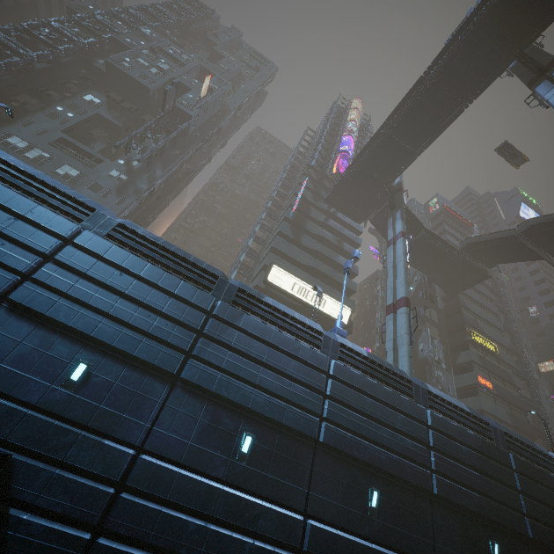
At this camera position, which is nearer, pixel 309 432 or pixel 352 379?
pixel 309 432

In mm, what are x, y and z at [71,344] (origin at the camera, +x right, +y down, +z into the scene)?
(-6684, 2192, 9124)

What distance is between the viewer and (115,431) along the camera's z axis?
27.9 ft

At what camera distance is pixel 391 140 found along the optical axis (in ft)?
107

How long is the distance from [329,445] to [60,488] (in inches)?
342

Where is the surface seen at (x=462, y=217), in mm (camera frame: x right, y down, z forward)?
(37936, -12092, 57605)

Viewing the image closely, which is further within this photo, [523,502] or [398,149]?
[398,149]

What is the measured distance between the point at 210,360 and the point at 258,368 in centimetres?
201

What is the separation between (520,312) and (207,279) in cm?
6748

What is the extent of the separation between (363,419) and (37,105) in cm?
4325

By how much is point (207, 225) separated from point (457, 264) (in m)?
50.2

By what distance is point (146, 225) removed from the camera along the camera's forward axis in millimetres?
37585

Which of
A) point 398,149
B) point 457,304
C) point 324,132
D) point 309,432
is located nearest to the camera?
point 309,432

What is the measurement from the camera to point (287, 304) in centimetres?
2944

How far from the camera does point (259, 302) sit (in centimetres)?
1384

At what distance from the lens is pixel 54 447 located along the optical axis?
7592mm

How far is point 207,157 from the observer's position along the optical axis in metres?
51.0

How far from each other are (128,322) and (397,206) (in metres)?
31.6

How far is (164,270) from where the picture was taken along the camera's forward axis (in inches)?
482

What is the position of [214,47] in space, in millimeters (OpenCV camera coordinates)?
(-12281, -44961, 54967)

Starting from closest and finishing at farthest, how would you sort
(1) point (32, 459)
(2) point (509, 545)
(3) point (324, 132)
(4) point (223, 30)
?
(1) point (32, 459)
(2) point (509, 545)
(3) point (324, 132)
(4) point (223, 30)

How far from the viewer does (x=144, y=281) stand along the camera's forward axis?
11234mm

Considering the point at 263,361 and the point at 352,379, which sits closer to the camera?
the point at 263,361
